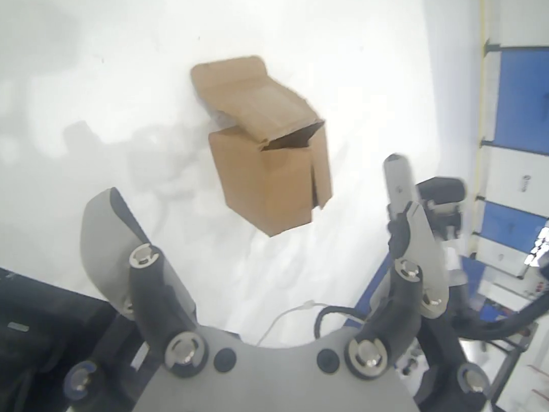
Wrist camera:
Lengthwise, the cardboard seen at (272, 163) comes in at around 163 millimeters.
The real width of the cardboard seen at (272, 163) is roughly 104 millimeters.
